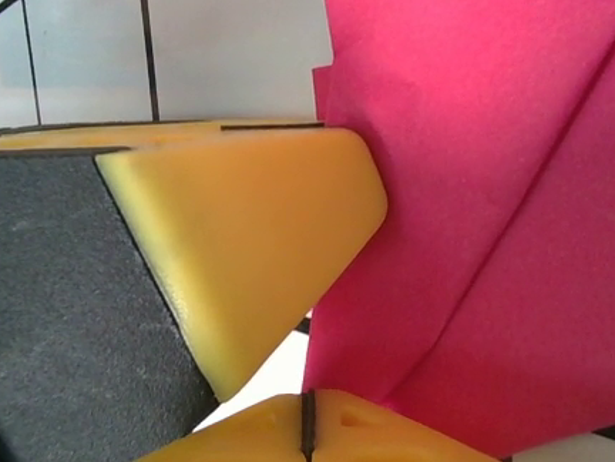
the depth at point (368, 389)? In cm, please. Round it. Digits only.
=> 10
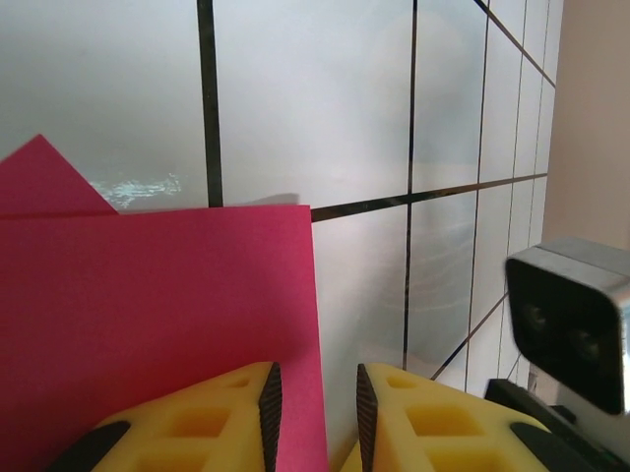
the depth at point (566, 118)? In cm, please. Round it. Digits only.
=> 50
